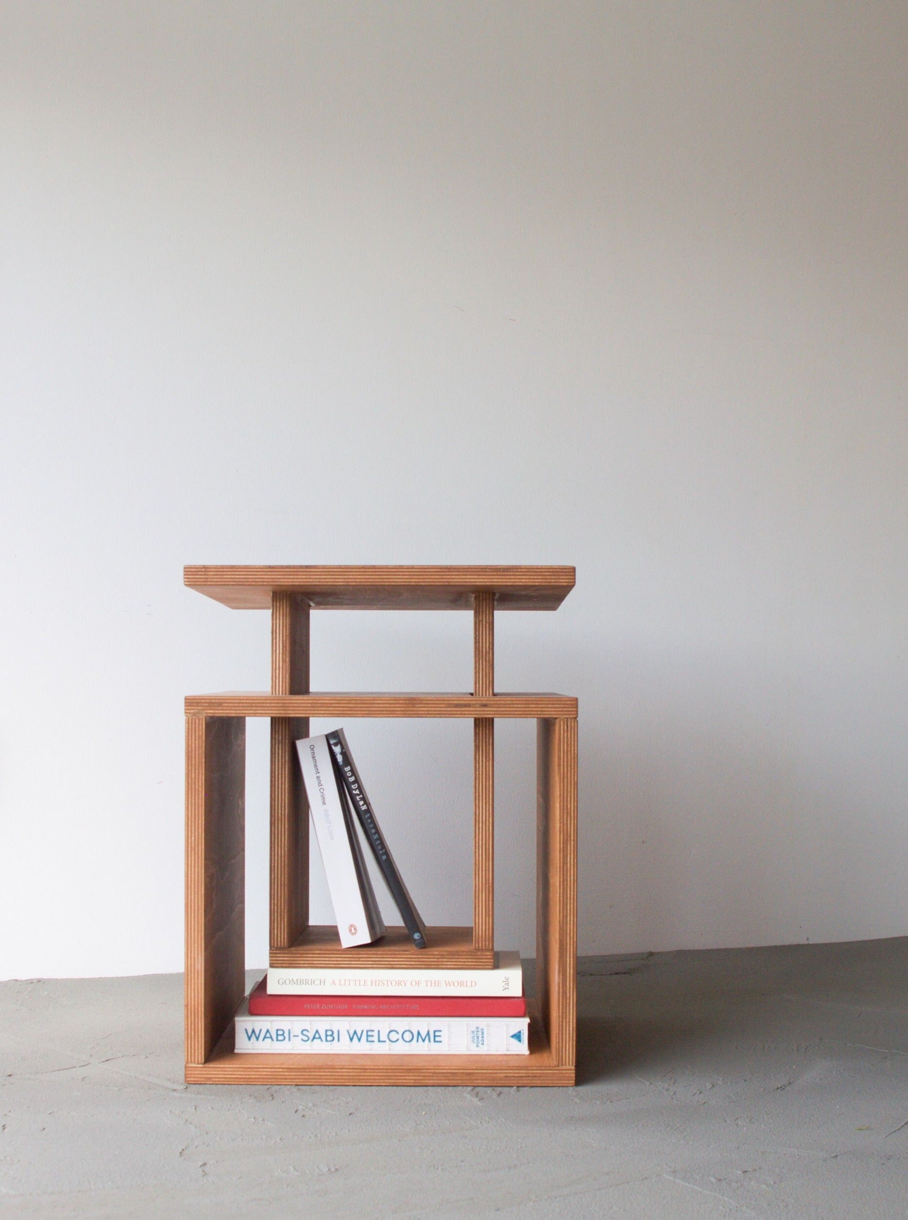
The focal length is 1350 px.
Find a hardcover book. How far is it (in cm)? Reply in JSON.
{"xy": [399, 981], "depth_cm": 112.9}
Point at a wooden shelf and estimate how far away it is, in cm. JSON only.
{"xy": [383, 705], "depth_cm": 110.1}
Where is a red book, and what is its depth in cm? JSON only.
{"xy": [383, 1005], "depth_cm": 112.8}
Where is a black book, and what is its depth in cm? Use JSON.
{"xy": [376, 836], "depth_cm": 115.0}
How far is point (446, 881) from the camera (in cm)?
147.3
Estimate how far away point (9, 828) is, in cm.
142.2
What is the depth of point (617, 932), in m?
1.500
